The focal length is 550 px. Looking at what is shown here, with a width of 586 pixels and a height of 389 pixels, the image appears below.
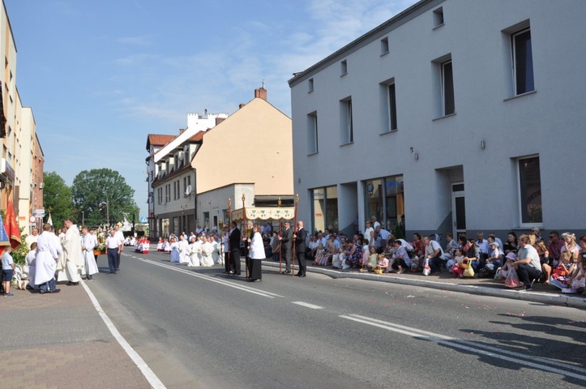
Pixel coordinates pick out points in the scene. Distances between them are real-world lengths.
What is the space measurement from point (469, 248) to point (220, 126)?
109ft

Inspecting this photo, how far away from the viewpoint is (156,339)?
8.40 metres

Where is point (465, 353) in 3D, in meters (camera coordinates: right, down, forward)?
(2.12, 1.96, 6.73)

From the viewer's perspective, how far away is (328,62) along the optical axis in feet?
83.2

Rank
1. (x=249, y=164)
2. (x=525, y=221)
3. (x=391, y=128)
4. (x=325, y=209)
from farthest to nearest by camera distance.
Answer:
(x=249, y=164), (x=325, y=209), (x=391, y=128), (x=525, y=221)

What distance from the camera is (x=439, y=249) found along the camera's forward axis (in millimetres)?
16125

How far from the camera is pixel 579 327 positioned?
823 centimetres

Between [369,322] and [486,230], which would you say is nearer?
[369,322]

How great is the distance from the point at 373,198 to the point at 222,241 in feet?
23.8

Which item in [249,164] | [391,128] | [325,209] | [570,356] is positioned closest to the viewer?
[570,356]

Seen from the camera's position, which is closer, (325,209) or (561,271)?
(561,271)

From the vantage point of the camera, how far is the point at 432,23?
1895 cm

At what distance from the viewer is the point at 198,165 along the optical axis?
45787 millimetres

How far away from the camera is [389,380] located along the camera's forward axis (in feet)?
18.9

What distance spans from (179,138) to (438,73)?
48.8m

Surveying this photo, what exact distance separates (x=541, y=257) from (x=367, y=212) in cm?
1002

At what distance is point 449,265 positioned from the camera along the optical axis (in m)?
15.7

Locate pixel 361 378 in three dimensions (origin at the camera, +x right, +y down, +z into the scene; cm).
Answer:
(73, 198, 588)

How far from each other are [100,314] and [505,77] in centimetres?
1273

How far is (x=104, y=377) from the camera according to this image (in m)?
6.04

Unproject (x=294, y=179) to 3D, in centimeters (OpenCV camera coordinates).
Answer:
(8, -79, 2861)

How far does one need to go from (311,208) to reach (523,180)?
42.1 ft

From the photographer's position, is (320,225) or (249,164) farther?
(249,164)
